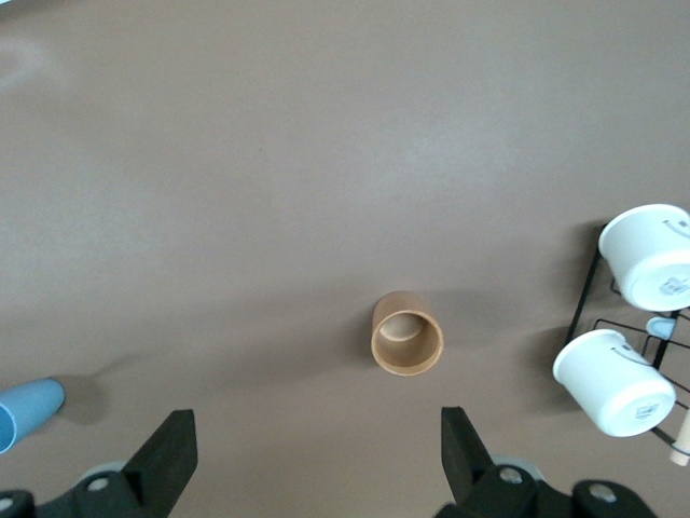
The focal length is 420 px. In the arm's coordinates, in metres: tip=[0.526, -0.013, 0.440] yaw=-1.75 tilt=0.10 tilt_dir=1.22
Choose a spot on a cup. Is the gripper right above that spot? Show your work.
Cup: at (623, 394)
Going straight down, the gripper lands at: (366, 271)
Error right in the picture ≈ 0.274 m
Error up in the picture ≈ -0.111 m
Picture right, in the arm's axes = (cos(yaw), sin(yaw)) = (cos(-1.75), sin(-1.75)) = (-0.178, -0.984)
Picture up, in the arm's axes = (-sin(yaw), cos(yaw)) = (0.984, -0.178)
Move = error right · picture right + error up · picture up = 0.274 · (-0.178, -0.984) + (-0.111) · (0.984, -0.178) = (-0.158, -0.250) m
Target = tip + move = (0.526, -0.013) + (-0.158, -0.250) = (0.368, -0.263) m
Length of the move = √((-0.158)² + (-0.250)²) = 0.296 m
Lined up (within 0.02 m)? 0.296 ≥ 0.02, so no
